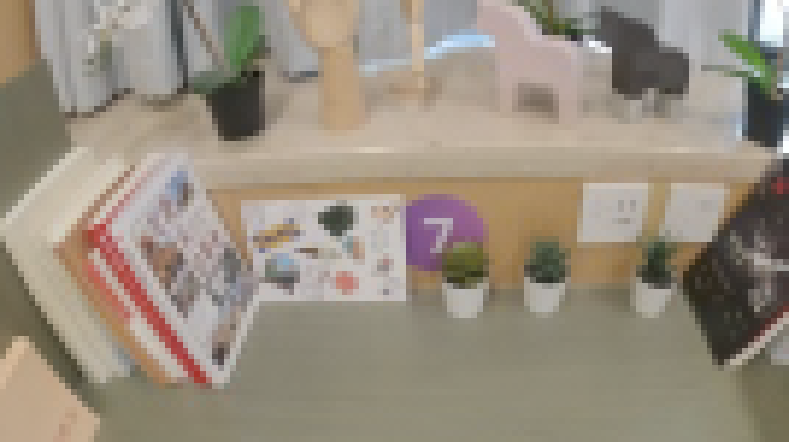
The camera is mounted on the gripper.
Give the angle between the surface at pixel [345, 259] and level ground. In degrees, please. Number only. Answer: 79
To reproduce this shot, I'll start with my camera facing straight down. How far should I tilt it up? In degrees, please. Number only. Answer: 56
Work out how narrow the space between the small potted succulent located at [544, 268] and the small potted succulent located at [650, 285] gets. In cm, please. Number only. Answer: 8.8
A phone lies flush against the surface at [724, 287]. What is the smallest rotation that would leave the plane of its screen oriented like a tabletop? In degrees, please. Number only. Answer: 64
